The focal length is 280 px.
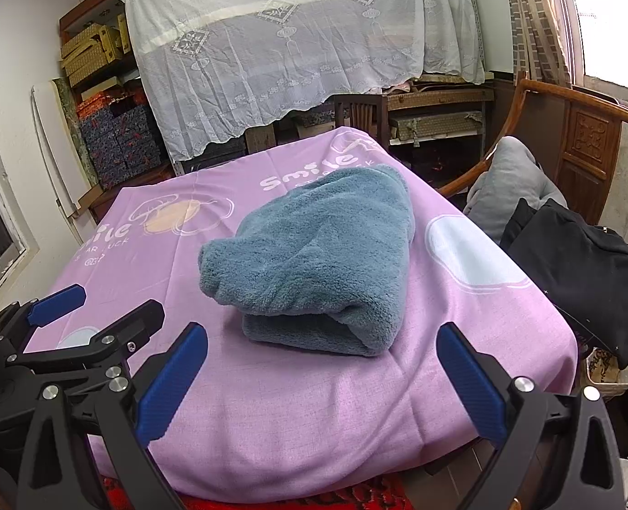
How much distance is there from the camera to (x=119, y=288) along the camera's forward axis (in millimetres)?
373

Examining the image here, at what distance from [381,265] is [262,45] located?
129.6 cm

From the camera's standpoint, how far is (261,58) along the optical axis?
1055 millimetres

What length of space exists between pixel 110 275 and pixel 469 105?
1718mm

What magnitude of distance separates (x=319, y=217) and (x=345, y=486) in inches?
10.15

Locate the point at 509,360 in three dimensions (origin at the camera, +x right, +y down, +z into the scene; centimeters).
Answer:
(16.9, 9.3, 18.7)

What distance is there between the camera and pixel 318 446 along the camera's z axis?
0.173 meters

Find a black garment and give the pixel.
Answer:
(589, 269)

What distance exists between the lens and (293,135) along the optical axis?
1.412 m

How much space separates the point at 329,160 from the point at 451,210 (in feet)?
1.129

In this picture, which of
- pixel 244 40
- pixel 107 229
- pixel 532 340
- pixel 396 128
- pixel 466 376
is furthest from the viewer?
pixel 396 128

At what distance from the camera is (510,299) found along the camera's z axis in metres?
0.237

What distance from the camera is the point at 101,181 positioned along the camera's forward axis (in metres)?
1.364

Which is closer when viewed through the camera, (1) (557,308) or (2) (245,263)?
(2) (245,263)

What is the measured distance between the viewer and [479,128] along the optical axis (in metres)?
1.288

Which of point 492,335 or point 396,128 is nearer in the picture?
point 492,335

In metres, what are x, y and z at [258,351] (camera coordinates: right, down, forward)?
(-0.053, 0.092, 0.251)

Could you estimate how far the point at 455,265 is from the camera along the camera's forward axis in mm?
293

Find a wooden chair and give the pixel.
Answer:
[598,140]
